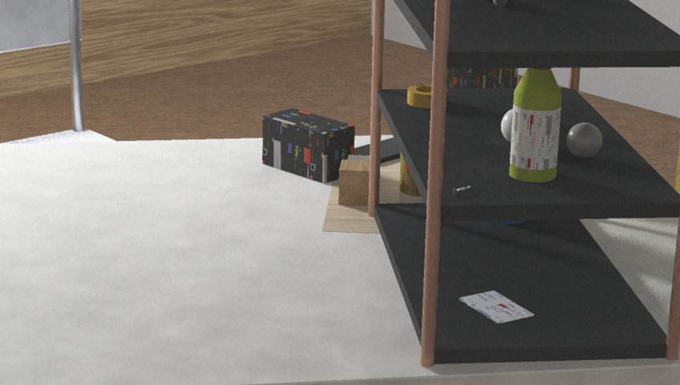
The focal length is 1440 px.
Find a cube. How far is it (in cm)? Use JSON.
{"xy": [354, 182], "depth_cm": 214.6}
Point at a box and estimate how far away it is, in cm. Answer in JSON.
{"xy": [306, 143], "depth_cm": 225.8}
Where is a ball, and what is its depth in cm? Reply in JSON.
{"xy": [584, 140], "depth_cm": 173.6}
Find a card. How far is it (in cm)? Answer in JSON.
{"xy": [496, 306], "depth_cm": 175.6}
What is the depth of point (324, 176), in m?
2.25
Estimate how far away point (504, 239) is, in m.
1.98
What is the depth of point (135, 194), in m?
2.19
